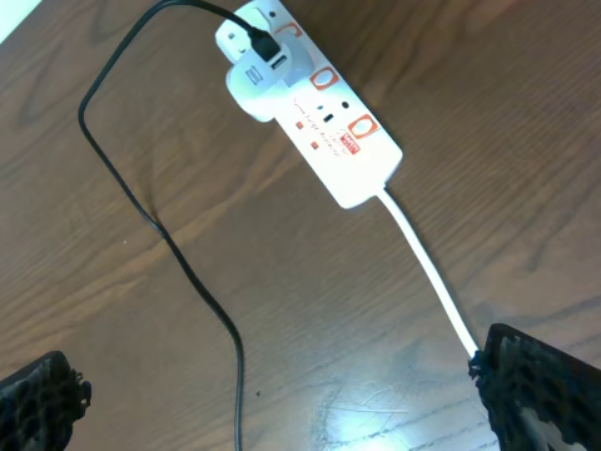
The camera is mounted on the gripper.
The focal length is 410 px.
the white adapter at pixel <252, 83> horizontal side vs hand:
left
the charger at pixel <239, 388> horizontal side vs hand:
left
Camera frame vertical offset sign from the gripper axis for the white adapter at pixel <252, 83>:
up
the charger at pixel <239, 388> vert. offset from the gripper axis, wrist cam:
22.3 cm down
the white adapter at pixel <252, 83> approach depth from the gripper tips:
27.0 cm
